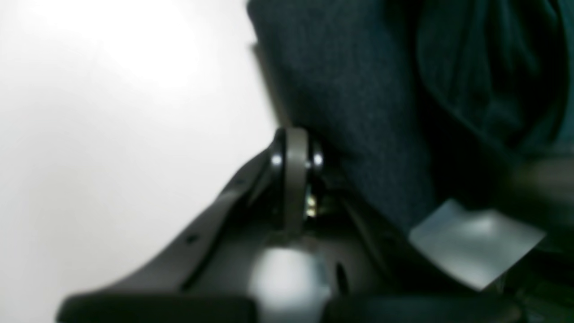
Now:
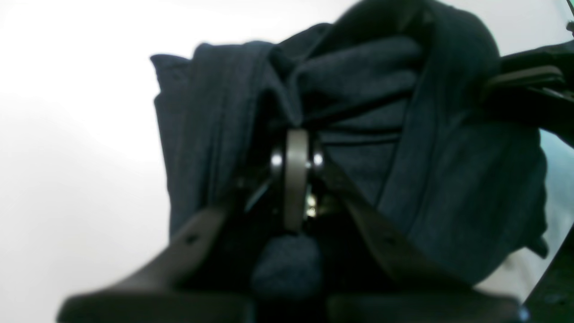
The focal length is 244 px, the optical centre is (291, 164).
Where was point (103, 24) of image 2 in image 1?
out of view
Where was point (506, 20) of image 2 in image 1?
out of view
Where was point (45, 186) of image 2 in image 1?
out of view
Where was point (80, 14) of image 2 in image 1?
out of view
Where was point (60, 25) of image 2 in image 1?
out of view
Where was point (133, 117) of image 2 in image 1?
out of view
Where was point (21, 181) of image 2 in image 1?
out of view
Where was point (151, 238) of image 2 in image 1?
[37, 53]
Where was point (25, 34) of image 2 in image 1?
out of view
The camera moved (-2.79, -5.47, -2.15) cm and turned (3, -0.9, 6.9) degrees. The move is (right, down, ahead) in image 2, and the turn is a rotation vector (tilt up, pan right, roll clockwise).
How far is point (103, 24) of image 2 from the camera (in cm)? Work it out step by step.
Same point in image 1: out of view, so can't triangulate
Estimated depth: about 10.3 cm
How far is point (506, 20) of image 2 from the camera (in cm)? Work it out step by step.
Same point in image 1: out of view, so can't triangulate
Estimated depth: about 20.2 cm
